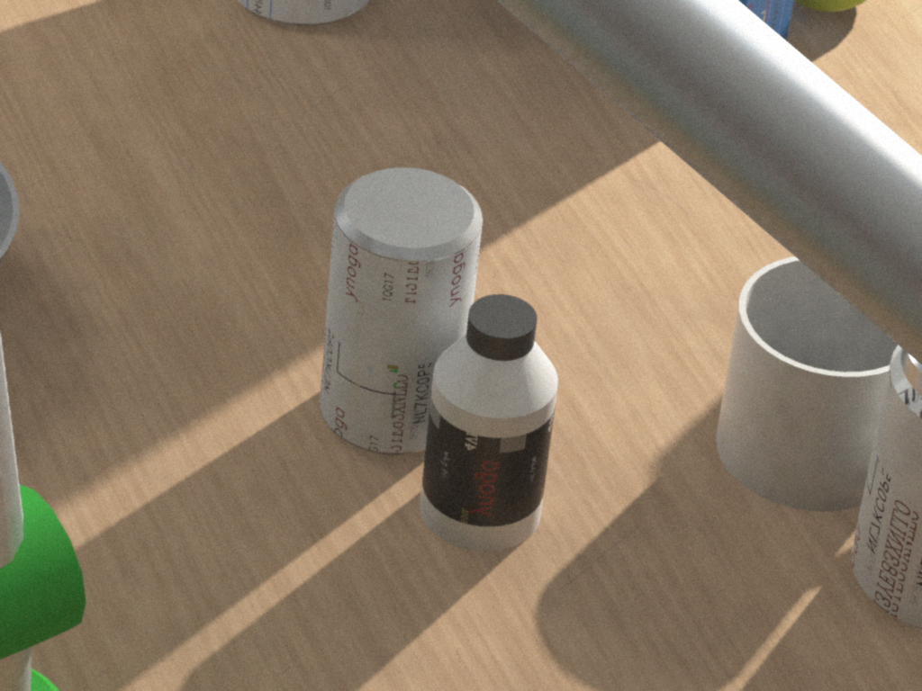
the bottle at (489,430) depth estimate (m): 1.62
the can at (395,302) distance from viewpoint (m): 1.65
measured distance the bottle at (489,430) to the can at (395,302) (m): 0.07
point (426,478) depth estimate (m): 1.66
